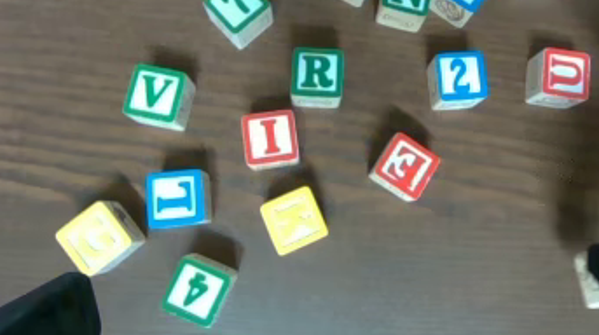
Operator: How far left/right must the TCP travel to sit in line with the yellow block located at (289, 211)? Reply in plain English.
Robot: My estimate is 4.2 cm to the left.
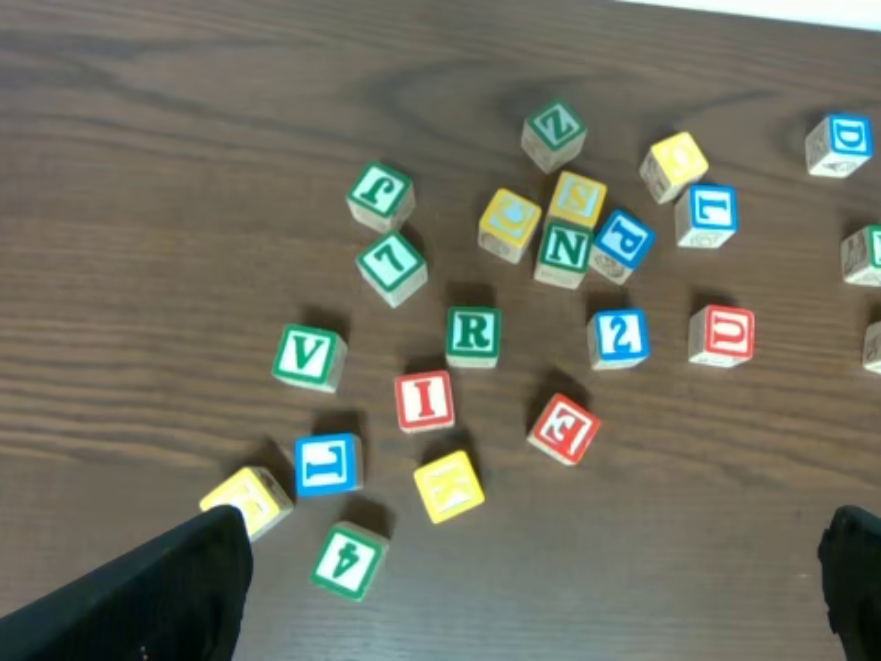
Operator: How far left/right must the TCP travel to sit in line with the yellow block located at (450, 494)? Reply in plain English.
Robot: My estimate is 4.3 cm to the left.
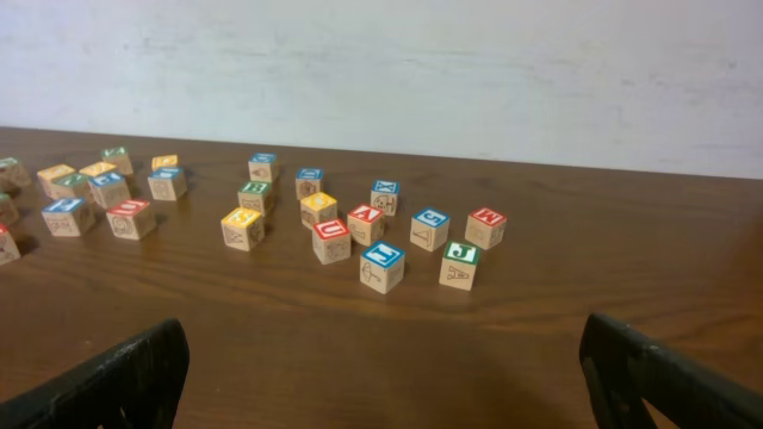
Operator: How far left/right must the TCP travel to sit in line with the yellow block located at (242, 216)? Reply in plain English.
Robot: My estimate is 13.8 cm to the left.
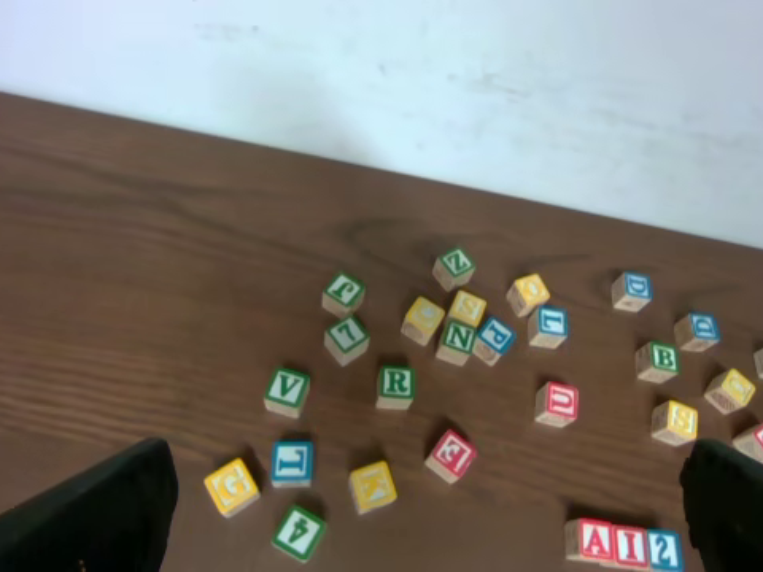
Operator: How far left/right must the TCP travel to sit in line with the yellow block located at (374, 490)? Reply in plain English.
Robot: My estimate is 4.0 cm to the left.
